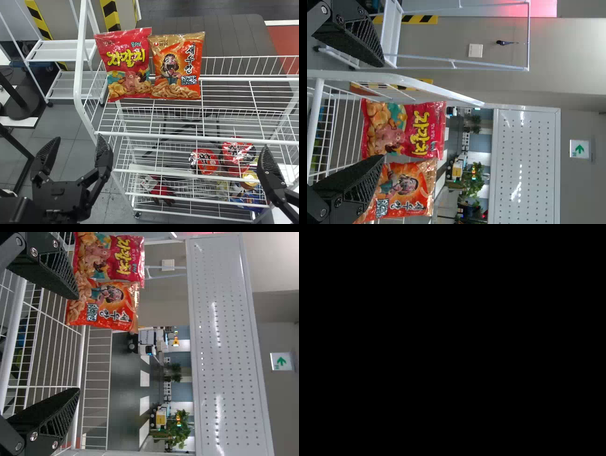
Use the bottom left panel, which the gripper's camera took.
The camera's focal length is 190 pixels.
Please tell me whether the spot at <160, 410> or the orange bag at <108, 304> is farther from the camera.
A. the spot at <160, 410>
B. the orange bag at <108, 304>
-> A. the spot at <160, 410>
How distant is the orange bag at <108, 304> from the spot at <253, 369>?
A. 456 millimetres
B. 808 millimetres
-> A. 456 millimetres
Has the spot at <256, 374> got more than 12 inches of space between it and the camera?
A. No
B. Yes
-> B. Yes
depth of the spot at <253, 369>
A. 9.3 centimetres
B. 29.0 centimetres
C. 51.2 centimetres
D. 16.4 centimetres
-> C. 51.2 centimetres
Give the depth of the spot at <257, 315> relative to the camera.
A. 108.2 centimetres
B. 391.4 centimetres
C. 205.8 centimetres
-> C. 205.8 centimetres
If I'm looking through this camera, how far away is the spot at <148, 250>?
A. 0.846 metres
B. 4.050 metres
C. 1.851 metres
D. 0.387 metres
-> C. 1.851 metres
